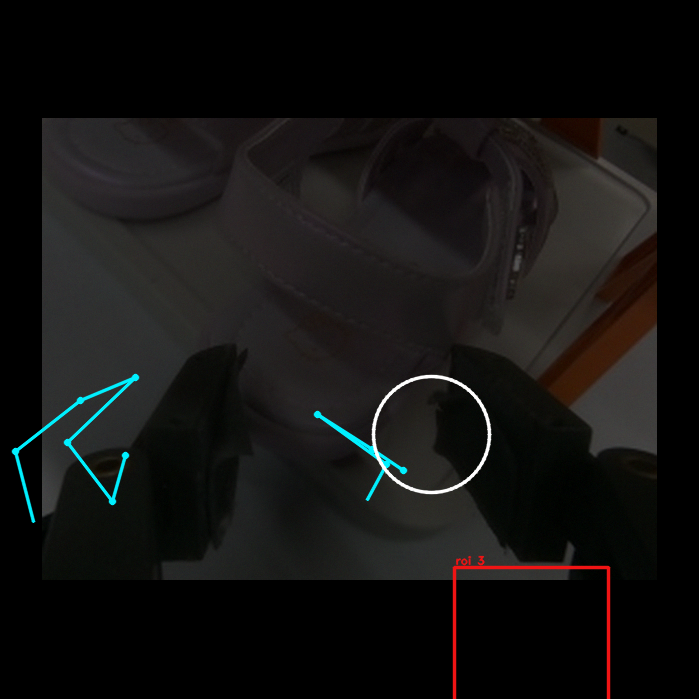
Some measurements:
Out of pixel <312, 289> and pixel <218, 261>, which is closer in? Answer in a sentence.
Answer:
Pixel <312, 289> is closer to the camera.
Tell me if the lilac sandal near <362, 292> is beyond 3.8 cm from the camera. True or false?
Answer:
true
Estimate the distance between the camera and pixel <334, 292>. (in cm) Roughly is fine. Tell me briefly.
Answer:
Estimated at 9 cm.
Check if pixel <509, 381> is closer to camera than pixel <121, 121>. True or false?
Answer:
true
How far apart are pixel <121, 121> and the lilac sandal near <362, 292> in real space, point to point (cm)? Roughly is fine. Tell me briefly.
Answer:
Approximately 12 cm.
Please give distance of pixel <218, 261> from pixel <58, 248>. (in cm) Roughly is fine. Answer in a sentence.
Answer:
I get 5 cm.
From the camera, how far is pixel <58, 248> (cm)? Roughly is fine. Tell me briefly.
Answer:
15 cm.
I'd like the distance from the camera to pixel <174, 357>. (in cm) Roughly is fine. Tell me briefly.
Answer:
Estimated at 14 cm.
